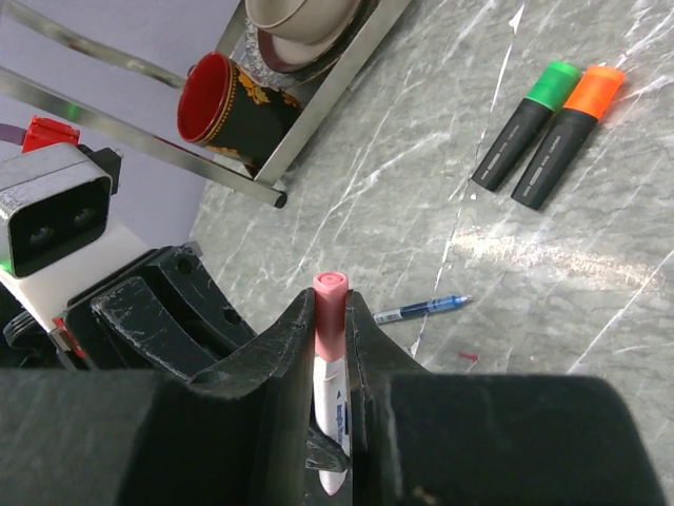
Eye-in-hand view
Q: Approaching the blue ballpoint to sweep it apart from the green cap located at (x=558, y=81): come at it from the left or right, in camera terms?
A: right
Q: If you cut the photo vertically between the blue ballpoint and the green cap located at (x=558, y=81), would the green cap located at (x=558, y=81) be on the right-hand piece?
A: yes
